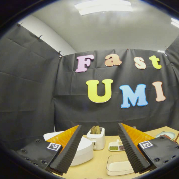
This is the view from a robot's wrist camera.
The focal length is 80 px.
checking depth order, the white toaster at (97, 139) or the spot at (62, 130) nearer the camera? white toaster at (97, 139)
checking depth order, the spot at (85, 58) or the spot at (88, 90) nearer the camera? spot at (88, 90)
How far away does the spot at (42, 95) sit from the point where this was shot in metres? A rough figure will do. 0.99
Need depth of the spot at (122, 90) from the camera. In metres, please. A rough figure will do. 0.93
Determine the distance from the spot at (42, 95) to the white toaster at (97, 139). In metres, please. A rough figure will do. 0.93
